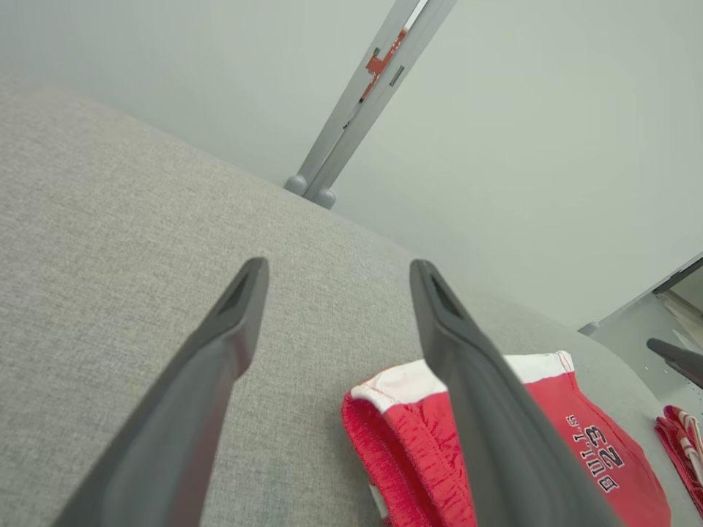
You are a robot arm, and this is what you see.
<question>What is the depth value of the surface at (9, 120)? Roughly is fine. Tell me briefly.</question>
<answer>I'd estimate 22 centimetres.</answer>
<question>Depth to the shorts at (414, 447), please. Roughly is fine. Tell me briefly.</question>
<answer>The camera is 17 centimetres from the shorts at (414, 447).</answer>
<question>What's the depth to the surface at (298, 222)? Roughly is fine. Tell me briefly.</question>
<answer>Somewhere near 33 centimetres.</answer>
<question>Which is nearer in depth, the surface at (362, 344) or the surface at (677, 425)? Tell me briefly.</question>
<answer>It's the surface at (362, 344).</answer>
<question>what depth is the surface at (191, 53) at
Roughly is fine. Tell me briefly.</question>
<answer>About 52 centimetres from the camera.</answer>
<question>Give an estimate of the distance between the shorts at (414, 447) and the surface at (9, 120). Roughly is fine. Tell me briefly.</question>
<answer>About 32 centimetres apart.</answer>
